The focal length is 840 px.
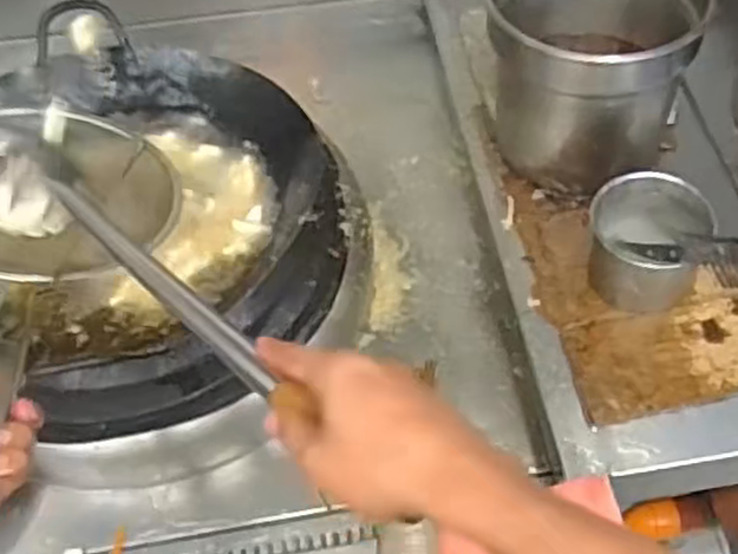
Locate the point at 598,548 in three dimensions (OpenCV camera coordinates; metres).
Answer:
(0.101, 0.119, 0.354)

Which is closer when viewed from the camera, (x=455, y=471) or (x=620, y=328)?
(x=455, y=471)

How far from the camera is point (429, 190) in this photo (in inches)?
42.13

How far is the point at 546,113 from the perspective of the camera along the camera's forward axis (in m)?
0.923

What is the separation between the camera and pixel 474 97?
1.113m

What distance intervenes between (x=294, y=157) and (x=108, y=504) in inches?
15.61

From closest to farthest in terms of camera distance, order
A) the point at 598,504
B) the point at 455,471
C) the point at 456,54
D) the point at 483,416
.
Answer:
the point at 455,471, the point at 598,504, the point at 483,416, the point at 456,54

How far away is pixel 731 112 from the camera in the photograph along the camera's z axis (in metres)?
1.164

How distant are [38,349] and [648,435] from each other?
0.573m

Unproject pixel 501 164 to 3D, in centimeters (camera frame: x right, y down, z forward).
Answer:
(16.4, -13.5, 102.5)

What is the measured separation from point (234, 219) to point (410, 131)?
1.266ft

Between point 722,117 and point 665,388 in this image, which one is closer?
point 665,388

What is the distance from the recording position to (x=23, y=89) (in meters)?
0.994

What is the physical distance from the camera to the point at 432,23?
4.140 feet

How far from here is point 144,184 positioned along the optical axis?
33.16 inches

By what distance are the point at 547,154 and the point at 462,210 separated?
0.157 m

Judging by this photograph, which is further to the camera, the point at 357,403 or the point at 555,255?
the point at 555,255

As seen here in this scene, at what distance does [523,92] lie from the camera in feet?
3.035

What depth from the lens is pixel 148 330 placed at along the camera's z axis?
2.618 ft

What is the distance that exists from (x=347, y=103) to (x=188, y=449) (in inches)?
21.24

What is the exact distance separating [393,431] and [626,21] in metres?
0.705

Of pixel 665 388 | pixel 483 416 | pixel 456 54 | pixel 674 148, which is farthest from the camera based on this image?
pixel 456 54

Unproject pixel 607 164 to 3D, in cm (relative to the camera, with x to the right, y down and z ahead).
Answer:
(26.9, -12.4, 92.9)
